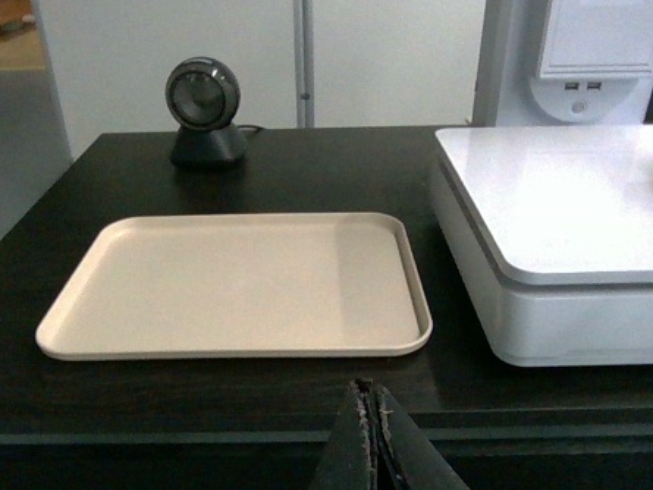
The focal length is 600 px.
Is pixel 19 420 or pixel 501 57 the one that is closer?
pixel 19 420

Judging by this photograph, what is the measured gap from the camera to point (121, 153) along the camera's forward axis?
0.807 m

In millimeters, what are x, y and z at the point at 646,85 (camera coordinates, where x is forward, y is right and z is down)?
(667, 355, -177)

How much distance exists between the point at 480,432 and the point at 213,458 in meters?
0.178

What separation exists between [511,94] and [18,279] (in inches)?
21.38

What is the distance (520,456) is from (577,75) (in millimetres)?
416

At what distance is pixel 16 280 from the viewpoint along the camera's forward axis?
53.2cm

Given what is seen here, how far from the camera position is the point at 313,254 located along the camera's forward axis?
1.827 feet

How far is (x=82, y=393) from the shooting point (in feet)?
1.317

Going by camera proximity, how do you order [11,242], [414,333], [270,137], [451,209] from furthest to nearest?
[270,137], [11,242], [451,209], [414,333]

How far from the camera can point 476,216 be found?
0.444m

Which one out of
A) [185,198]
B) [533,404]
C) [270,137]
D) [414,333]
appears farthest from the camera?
[270,137]

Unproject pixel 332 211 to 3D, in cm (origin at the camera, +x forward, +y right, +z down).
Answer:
(64.0, 0.6, -3.5)

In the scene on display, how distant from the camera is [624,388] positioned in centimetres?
39.5

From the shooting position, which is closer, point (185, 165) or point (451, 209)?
point (451, 209)

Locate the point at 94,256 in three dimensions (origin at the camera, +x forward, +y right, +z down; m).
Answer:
(0.548, -0.218, 0.011)

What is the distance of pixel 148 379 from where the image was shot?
0.415 metres

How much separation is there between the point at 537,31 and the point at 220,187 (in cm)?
38.4

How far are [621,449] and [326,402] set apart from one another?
7.69 inches

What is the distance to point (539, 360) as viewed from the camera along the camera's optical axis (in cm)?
38.8

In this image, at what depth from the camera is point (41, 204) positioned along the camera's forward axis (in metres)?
0.676

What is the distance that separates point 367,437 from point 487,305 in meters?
0.344
